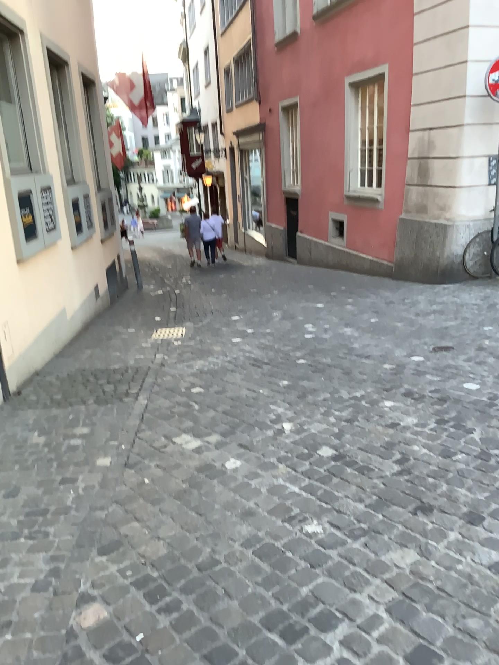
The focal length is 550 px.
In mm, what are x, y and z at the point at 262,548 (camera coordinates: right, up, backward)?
(57, -897, -2217)

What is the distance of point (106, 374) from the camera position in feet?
16.0

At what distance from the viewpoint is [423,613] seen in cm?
182

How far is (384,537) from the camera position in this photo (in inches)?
88.0

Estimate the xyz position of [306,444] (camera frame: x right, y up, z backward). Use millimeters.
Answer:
(335, -684, -3166)

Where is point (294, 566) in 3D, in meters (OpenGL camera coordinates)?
(0.17, -0.92, -2.09)

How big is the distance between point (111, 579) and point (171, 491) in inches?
26.3

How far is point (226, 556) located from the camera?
2.19 meters

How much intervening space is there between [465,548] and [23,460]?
7.87 feet

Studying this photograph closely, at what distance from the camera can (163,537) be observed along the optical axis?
7.71 ft

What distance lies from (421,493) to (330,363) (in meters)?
2.17

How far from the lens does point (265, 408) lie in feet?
12.4

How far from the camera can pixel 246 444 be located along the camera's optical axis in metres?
3.22

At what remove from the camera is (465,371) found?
4.17 meters

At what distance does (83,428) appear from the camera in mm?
3639

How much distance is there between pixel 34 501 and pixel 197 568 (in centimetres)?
105

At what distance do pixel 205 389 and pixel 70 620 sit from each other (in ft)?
7.94

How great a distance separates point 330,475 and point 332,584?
0.83m
